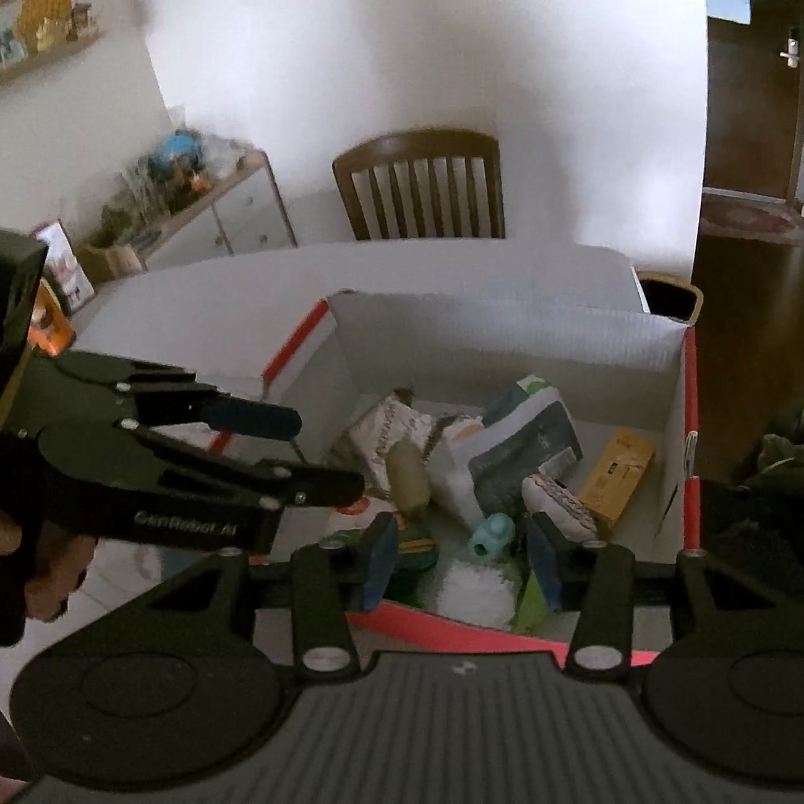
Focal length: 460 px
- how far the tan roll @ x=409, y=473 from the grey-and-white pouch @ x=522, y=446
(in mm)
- ~77 millimeters
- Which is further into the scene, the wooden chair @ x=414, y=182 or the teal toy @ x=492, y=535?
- Probably the wooden chair.
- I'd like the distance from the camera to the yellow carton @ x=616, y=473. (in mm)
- Depth: 292 millimeters.
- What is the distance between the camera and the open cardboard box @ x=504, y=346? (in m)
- I'd estimate 0.335 meters.
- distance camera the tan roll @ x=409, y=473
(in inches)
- 11.6 inches, roughly.
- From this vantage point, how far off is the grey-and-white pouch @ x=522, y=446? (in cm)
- 30.6 centimeters or so.
